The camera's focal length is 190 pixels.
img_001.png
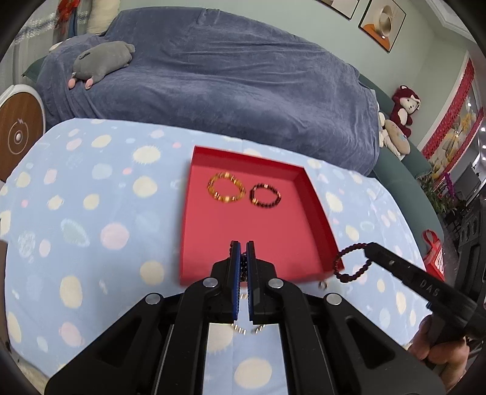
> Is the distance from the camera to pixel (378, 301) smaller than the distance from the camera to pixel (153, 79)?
yes
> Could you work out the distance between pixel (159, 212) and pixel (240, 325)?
approx. 8 inches
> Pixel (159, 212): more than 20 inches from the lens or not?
no
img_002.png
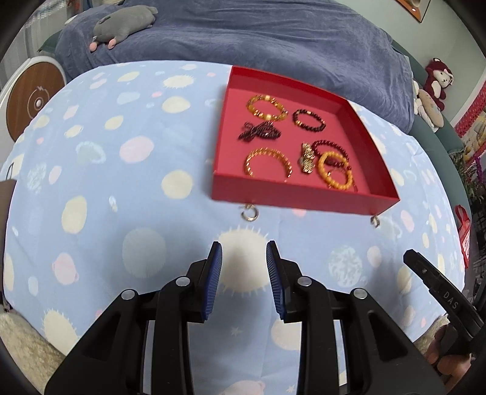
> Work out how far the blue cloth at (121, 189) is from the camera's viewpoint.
approx. 7 inches
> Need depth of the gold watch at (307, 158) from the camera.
approx. 9 inches
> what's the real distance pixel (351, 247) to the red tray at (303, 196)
approx. 4 inches
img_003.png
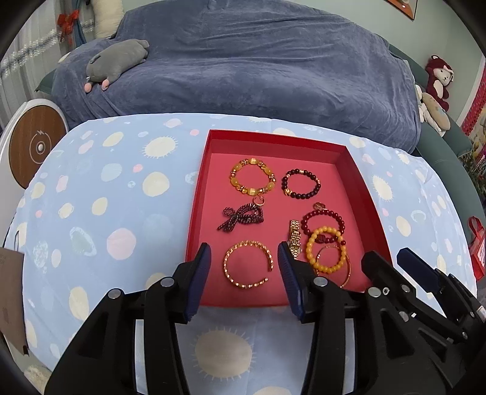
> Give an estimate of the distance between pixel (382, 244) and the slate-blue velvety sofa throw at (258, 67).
approx. 36 inches
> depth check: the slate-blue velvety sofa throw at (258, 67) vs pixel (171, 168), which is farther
the slate-blue velvety sofa throw at (258, 67)
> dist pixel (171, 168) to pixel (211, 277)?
approx. 7 inches
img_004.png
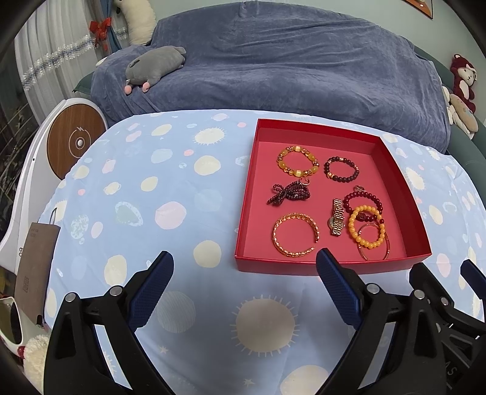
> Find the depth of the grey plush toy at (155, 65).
approx. 31 inches
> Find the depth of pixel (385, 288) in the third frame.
approx. 3 inches
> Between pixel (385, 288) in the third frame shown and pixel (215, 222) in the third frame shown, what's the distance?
approx. 8 inches
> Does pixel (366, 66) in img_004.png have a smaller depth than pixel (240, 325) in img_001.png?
no
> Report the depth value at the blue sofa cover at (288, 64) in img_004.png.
approx. 34 inches
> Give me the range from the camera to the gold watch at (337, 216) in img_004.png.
approx. 9 inches
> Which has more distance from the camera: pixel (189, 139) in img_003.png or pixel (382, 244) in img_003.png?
pixel (189, 139) in img_003.png
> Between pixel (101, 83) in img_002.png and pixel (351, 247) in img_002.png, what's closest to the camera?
pixel (351, 247) in img_002.png
